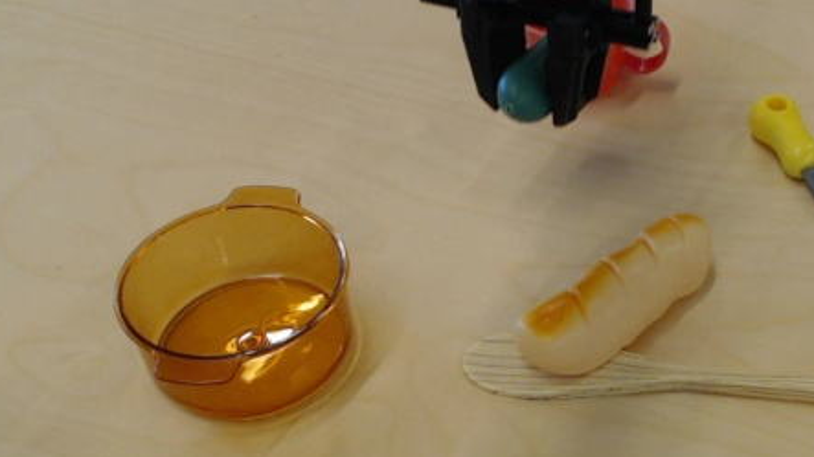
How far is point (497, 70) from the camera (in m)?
0.456
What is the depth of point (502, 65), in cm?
45.9
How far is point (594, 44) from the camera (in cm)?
42.8
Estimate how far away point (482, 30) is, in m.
0.439
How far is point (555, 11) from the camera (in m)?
0.428
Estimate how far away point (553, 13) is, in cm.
42.9
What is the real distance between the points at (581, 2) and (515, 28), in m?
0.048
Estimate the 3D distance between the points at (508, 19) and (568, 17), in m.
0.035
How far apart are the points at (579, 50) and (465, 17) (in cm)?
5.0
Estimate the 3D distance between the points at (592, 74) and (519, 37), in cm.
3.6
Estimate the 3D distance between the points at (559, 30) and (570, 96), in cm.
2.9
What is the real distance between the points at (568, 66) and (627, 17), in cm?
2.9
